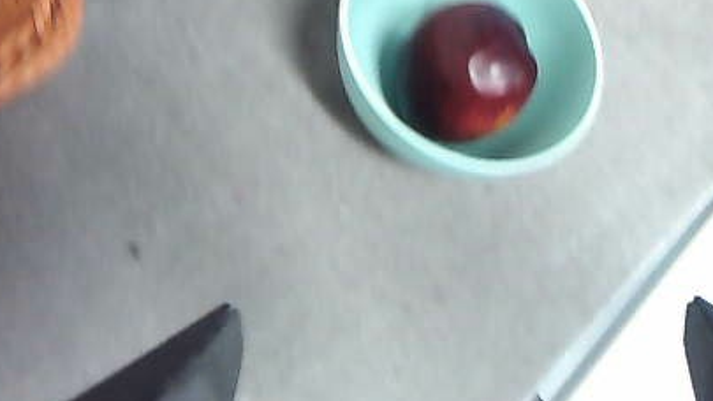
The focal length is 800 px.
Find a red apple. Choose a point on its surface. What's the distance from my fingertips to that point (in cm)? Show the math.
Where the fingertips would meet: at (472, 323), depth ~ 12.3 cm
Red apple: at (470, 60), depth ~ 32.9 cm
Forward = object depth - fingertip depth = 32.9 - 12.3 = 20.6 cm
Right of the fingertips ~ 0.1 cm
Down from the fingertips ~ -5.9 cm
Straight-line distance = sqrt(forward**2 + right**2 + down**2) = sqrt(20.6**2 + 0.1**2 + (-5.9)**2) = 21.4 cm
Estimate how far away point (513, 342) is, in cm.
35.1
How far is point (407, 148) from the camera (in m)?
0.320
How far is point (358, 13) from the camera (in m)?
0.348
